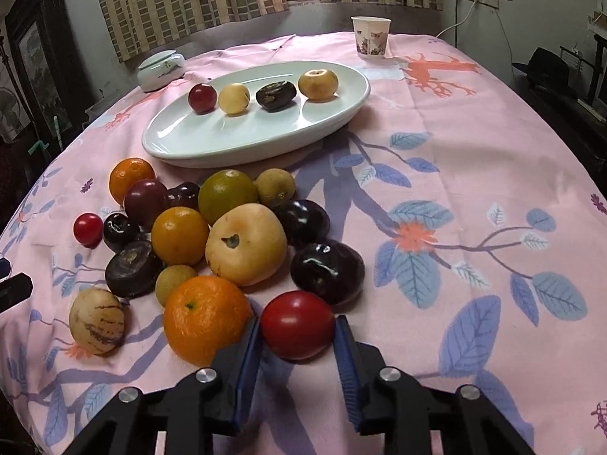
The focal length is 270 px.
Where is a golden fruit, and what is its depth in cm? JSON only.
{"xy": [248, 247], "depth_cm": 13.4}
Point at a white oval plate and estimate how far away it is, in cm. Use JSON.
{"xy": [184, 137], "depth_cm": 26.9}
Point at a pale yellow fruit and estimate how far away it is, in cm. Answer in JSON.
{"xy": [96, 318], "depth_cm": 12.0}
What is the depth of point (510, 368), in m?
0.094
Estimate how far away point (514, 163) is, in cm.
16.9
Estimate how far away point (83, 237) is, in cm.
18.6
